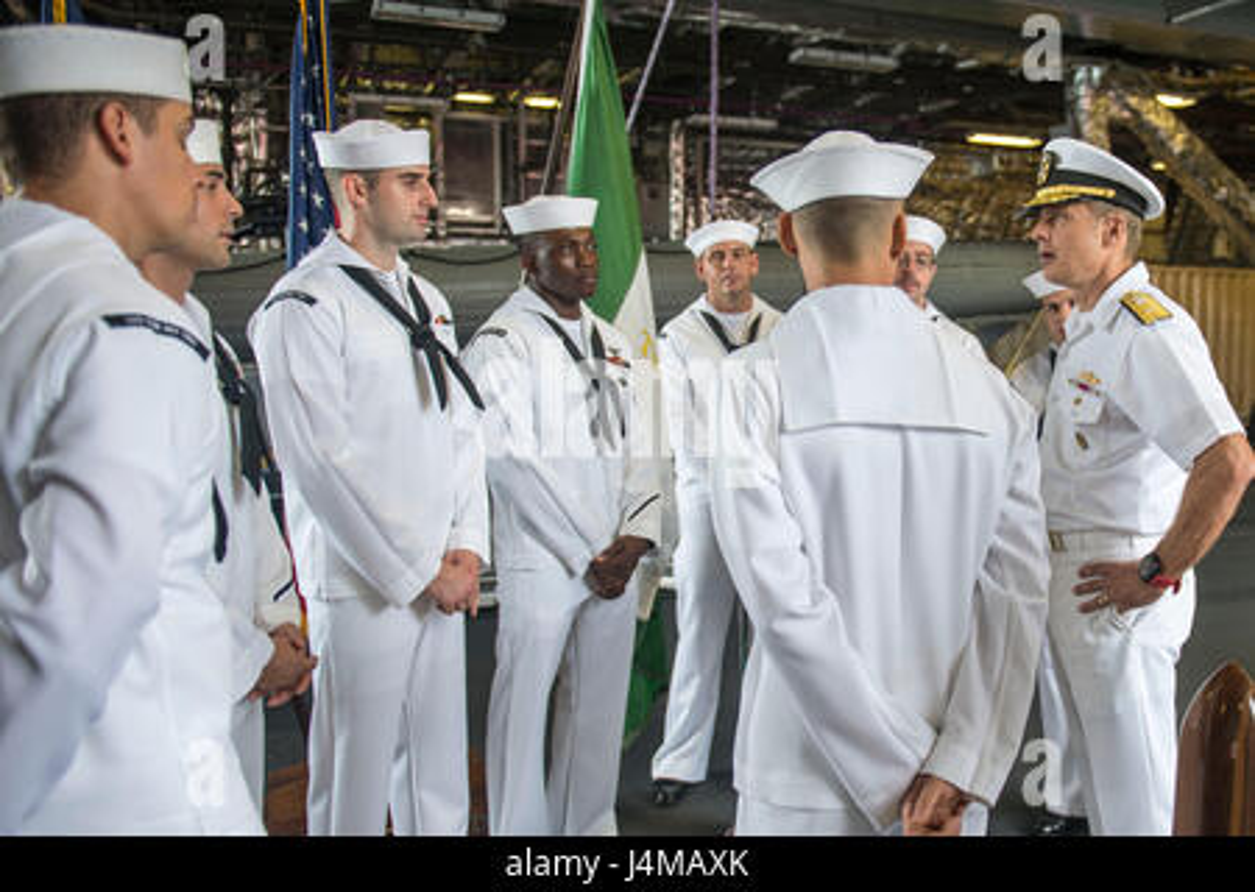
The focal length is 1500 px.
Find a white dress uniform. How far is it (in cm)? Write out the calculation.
Position in the image: (874, 539)
Edges: (857, 137), (885, 829)
Apparent size = sqrt((885 - 857)^2 + (829 - 137)^2) = 693 px
Actual size ≈ 103.0 cm
Distance = focal length * actual size / apparent size = 1500 * 103.0 / 693 = 222.9 cm
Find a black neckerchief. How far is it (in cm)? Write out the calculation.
Position in the image: (246, 416)
Edges: (216, 333), (260, 491)
Apparent size = sqrt((260 - 216)^2 + (491 - 333)^2) = 164 px
Actual size ≈ 29.3 cm
Distance = focal length * actual size / apparent size = 1500 * 29.3 / 164 = 268.0 cm
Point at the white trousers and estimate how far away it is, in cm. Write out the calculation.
Position in the image: (1119, 689)
Edges: (1103, 533), (1136, 834)
Apparent size = sqrt((1136 - 1103)^2 + (834 - 533)^2) = 303 px
Actual size ≈ 60.3 cm
Distance = focal length * actual size / apparent size = 1500 * 60.3 / 303 = 298.5 cm
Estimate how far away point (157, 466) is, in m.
1.714
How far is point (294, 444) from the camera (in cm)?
288.6
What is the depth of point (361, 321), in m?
2.952
